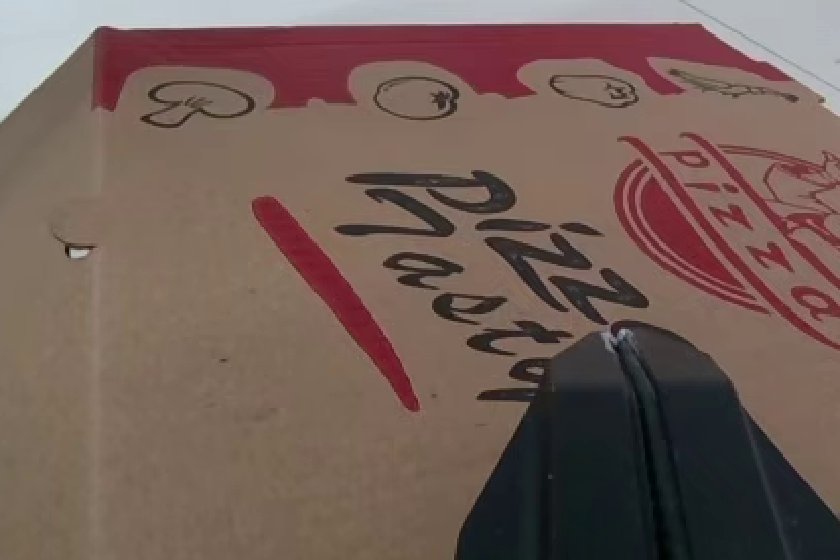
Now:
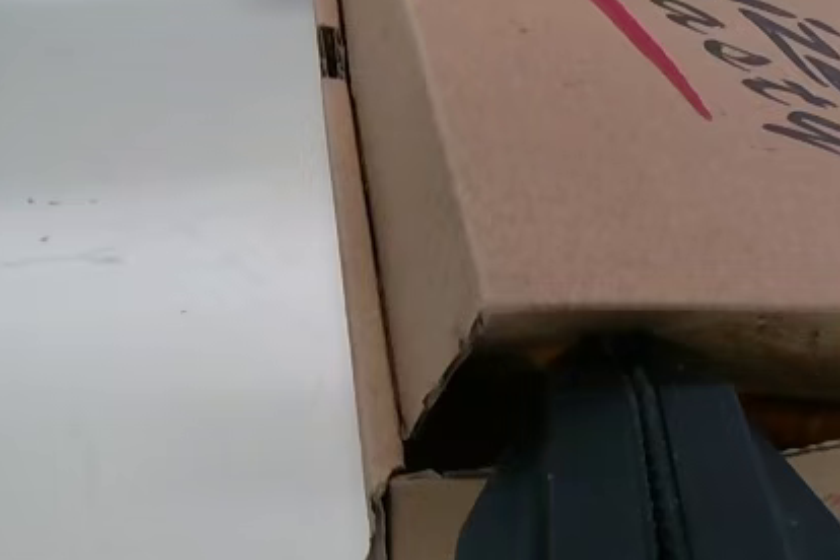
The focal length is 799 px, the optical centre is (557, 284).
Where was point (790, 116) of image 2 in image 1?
[513, 370]
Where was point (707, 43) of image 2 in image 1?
[437, 301]
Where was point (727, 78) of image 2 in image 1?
[450, 342]
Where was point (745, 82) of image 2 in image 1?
[471, 340]
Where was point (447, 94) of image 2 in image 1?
[105, 473]
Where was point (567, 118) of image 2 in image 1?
[240, 459]
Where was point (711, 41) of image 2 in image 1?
[442, 297]
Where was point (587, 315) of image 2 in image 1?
out of view
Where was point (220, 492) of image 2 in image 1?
out of view
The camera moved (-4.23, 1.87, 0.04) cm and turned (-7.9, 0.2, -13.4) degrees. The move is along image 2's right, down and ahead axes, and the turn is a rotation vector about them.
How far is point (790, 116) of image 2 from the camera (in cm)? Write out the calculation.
Same point in image 1: (513, 370)
Lens distortion: small
With the camera's turn undone = (513, 370) rotated by (7.9, -0.2, 13.4) degrees = (505, 248)
Disparity in x = 505 − 790 = -285 px
Pixels from centre = 505 − 557 = -52 px
Depth = (focal length × move right − pixels from centre × move ahead) ÷ disparity = (799 × (-4.23) − (-52) × 0.04) ÷ (-285) = (-3379.77 − (-2.08)) ÷ (-285) = -3377.69 ÷ (-285) = 11.9 cm
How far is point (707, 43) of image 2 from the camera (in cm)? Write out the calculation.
Same point in image 1: (437, 301)
Lens distortion: small
With the camera's turn undone = (437, 301) rotated by (7.9, -0.2, 13.4) degrees = (445, 162)
Disparity in x = 445 − 707 = -262 px
Pixels from centre = 445 − 557 = -112 px
Depth = (focal length × move right − pixels from centre × move ahead) ÷ disparity = (799 × (-4.23) − (-112) × 0.04) ÷ (-262) = (-3379.77 − (-4.48)) ÷ (-262) = -3375.29 ÷ (-262) = 12.9 cm
